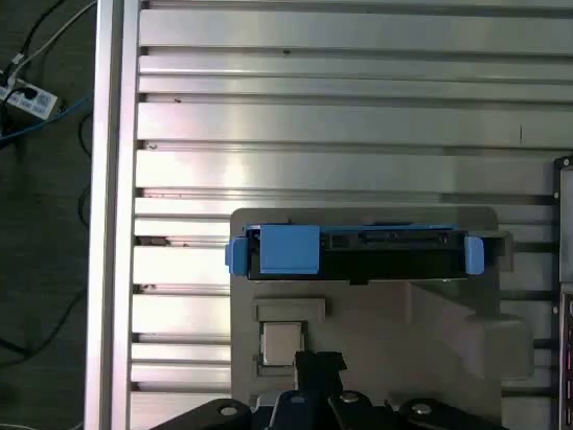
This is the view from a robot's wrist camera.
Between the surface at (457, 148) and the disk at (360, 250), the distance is two hundred five millimetres.
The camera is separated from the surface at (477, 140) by three hundred forty-four millimetres.
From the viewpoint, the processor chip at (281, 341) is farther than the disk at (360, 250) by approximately one hundred thirty-seven millimetres.
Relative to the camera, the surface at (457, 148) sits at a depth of three hundred forty-four millimetres.
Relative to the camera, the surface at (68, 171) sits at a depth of one thousand one hundred ninety-one millimetres.
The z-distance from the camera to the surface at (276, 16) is three hundred forty-nine millimetres.
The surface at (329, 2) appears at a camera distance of three hundred forty-nine millimetres.
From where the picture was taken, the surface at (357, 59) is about three hundred forty-eight millimetres away.
